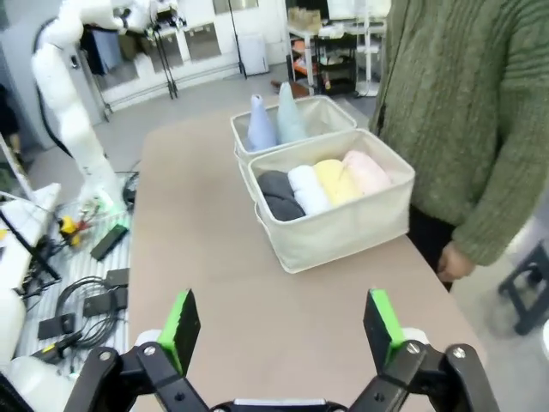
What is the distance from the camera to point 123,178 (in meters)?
1.189

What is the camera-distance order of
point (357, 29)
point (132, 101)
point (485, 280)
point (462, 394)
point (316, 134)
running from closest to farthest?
point (462, 394) → point (316, 134) → point (485, 280) → point (357, 29) → point (132, 101)

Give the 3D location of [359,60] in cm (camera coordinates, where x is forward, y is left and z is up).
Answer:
(300.2, -91.4, 165.8)

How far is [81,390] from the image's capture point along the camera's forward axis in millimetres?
71

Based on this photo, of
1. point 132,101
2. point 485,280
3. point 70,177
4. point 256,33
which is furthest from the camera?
point 132,101

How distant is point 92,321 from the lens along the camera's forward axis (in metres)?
0.716

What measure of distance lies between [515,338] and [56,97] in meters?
2.184

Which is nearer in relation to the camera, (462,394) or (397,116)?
(462,394)

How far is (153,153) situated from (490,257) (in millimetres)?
1035

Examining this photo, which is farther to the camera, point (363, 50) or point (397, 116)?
point (363, 50)

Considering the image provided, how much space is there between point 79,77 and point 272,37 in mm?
2841

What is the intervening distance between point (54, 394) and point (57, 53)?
0.912 meters

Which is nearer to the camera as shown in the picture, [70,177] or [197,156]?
[197,156]

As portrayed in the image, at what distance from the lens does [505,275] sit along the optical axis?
141.4 cm

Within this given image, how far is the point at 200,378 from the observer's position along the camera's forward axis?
0.462m

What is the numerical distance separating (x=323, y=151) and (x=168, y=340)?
63.9cm

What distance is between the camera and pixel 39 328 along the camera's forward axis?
2.272 ft

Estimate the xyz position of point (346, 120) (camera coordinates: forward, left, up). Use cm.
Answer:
(75.5, -18.0, 23.8)

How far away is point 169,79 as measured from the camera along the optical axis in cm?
403.6

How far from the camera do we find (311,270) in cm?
59.2

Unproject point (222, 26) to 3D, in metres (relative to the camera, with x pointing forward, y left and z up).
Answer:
(3.799, 0.739, 2.647)

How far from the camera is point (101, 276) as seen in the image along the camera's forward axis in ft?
2.756

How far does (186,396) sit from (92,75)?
15.980 ft
